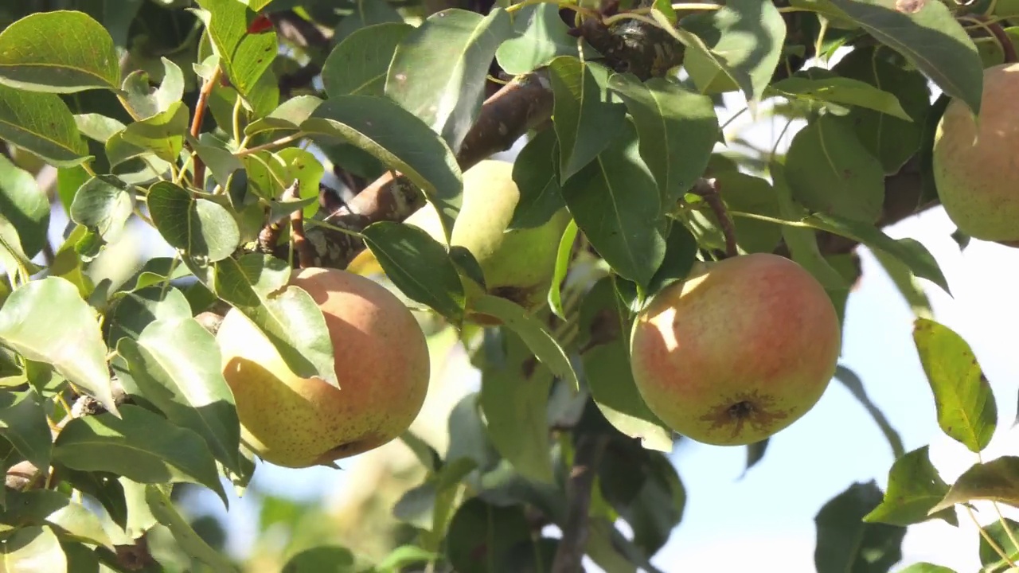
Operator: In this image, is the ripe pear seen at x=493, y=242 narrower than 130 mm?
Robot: Yes.
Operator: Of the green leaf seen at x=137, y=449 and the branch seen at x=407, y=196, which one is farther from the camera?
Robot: The branch, it's more distant.
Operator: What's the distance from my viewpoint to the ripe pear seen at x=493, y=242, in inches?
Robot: It's roughly 29.0 in from the lens.
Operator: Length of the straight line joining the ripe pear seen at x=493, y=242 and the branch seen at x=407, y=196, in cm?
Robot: 4.9 cm
